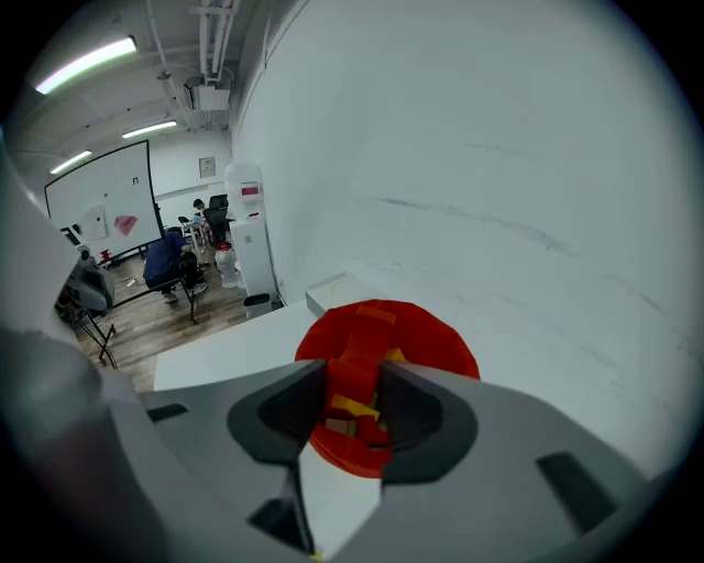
Depth-wise, the red oblong toy block at column 350, row 357 or the surface at column 240, row 264: which comes first?
=> The red oblong toy block at column 350, row 357.
What is the true 3D distance from the surface at column 266, row 326 to the red oblong toy block at column 350, row 357? Don't use digits.
=> Thirty-seven centimetres.
What is the depth value of the surface at column 211, row 207? Don't use digits.
=> One hundred fifty centimetres.
If I'm looking through this camera, how far away is the surface at column 222, row 238? Don't use digits.
=> One hundred eighty centimetres.
